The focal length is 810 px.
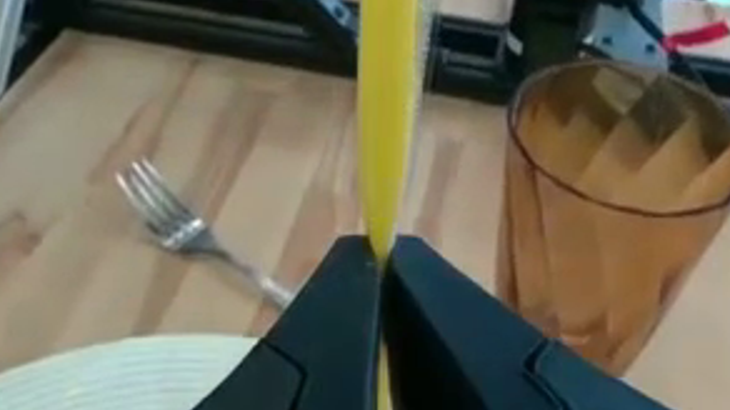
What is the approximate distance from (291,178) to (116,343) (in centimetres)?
15.0

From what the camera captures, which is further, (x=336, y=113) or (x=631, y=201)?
(x=336, y=113)

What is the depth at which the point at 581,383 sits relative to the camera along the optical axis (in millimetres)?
70

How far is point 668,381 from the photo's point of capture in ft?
1.366

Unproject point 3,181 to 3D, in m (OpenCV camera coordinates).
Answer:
(-0.223, -0.015, 0.490)

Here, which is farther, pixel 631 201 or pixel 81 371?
pixel 81 371

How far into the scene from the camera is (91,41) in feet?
1.953

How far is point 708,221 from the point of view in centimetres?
28.7

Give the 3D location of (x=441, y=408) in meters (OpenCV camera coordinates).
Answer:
(0.007, 0.020, 0.083)

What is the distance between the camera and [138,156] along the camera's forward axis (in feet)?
1.679

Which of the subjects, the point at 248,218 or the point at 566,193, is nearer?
the point at 566,193

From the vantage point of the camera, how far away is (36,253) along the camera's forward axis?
0.452 metres

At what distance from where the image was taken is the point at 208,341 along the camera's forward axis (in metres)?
0.416

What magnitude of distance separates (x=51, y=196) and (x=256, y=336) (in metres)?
0.164

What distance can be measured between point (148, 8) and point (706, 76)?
0.407 metres

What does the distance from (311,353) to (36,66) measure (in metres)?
0.562

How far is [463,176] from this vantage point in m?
0.512
